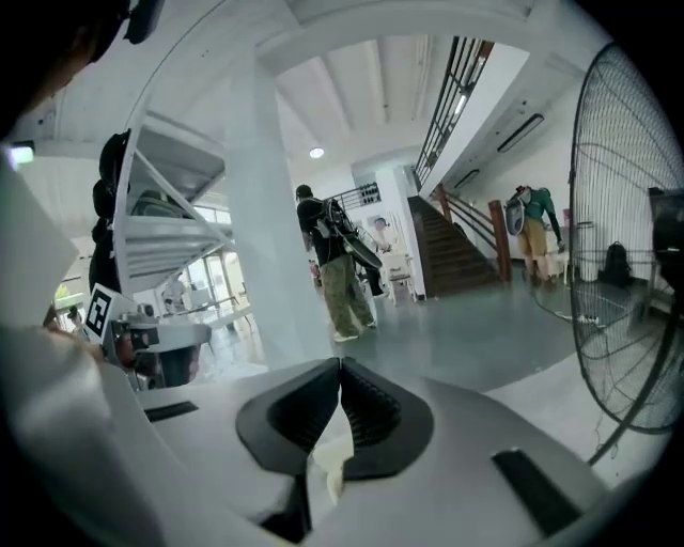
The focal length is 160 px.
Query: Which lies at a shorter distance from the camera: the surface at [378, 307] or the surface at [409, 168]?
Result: The surface at [378, 307]
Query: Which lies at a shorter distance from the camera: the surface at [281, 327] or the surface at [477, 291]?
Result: The surface at [281, 327]
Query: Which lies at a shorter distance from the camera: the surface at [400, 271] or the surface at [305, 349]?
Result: The surface at [305, 349]
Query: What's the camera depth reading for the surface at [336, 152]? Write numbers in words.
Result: Five hundred seventy-seven centimetres
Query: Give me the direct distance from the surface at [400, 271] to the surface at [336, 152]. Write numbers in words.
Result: Six hundred four centimetres
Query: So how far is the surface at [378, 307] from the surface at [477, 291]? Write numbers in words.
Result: One hundred sixty-one centimetres
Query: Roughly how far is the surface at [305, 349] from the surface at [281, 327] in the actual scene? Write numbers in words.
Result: Fourteen centimetres
